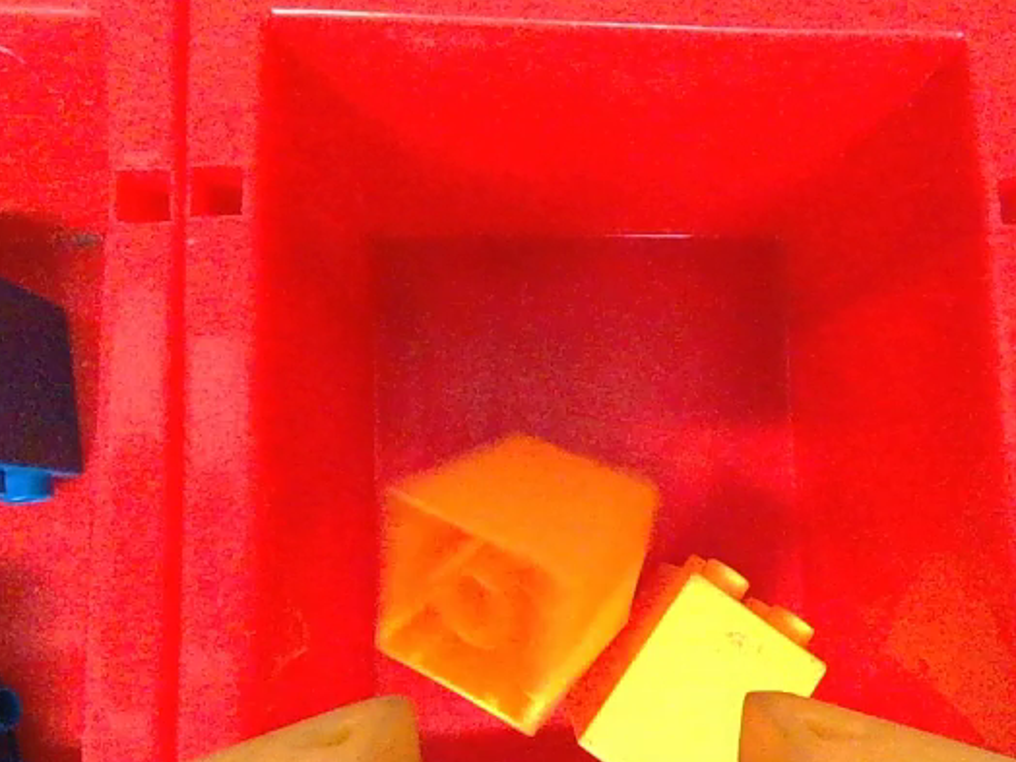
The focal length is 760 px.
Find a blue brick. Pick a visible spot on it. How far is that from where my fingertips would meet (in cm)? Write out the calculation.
Where the fingertips would meet: pixel (581, 731), depth ≈ 9.3 cm
Blue brick: pixel (12, 419), depth ≈ 14.2 cm
Ahead = object depth − fingertip depth = 14.2 − 9.3 = 4.9 cm
Right of the fingertips ≈ -10.8 cm
Down from the fingertips ≈ -4.0 cm
Distance = √(ahead² + right² + down²) = √(4.9² + (-10.8)² + (-4.0)²) = 12.5 cm
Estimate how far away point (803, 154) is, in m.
0.141
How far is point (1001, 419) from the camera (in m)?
0.105
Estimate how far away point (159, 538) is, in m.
0.094
